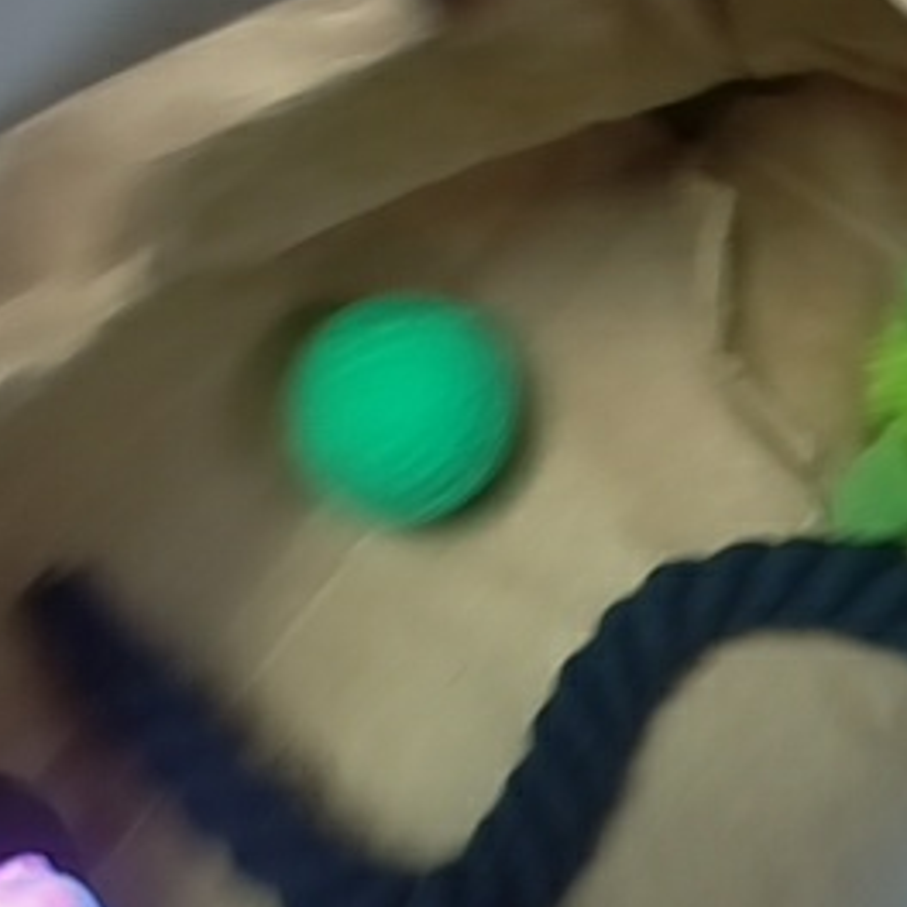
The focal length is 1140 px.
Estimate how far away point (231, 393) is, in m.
0.206
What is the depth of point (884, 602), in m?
0.188
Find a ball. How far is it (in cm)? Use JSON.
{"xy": [403, 407], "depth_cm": 19.1}
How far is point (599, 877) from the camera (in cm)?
19.6
